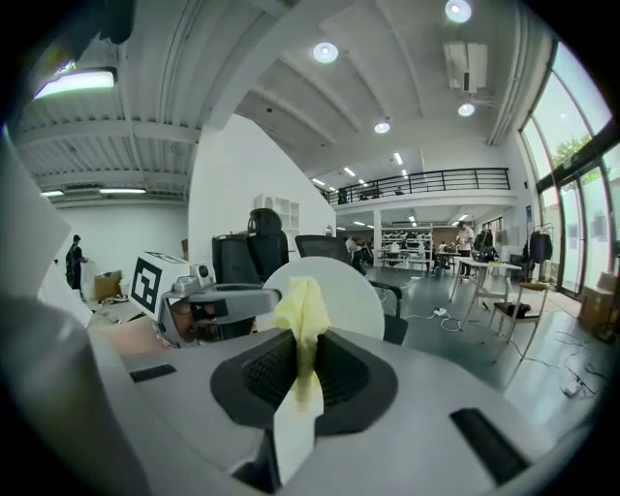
1. Length of the straight line joining the round plate at 341,292 and the cloth at 301,303? Reply in plain English.
Somewhere around 2.2 inches.
2. Compute the depth difference, the round plate at 341,292 minus the cloth at 301,303. Reply in plain English.
Around 1.6 inches deeper.
3. Estimate the camera's range to point 321,143. Reply in plain English.
Depth: 208.9 inches.
4. Between point 251,205 and point 410,342, what's the distance? Reply in plain English.
They're about 112.6 inches apart.
5. What depth would a depth sensor at the camera report for point 303,376? Reply in plain English.
About 3.7 inches.
6. What depth does the camera see point 348,281 at? Reply in plain English.
It's roughly 5.7 inches from the lens.
7. Point 410,342 and point 322,243: which is further from the camera? Reply in plain English.
Point 410,342 lies farther out.
8. Between point 251,205 and point 390,323, which is nearer the lens? Reply in plain English.
The nearer one is point 390,323.
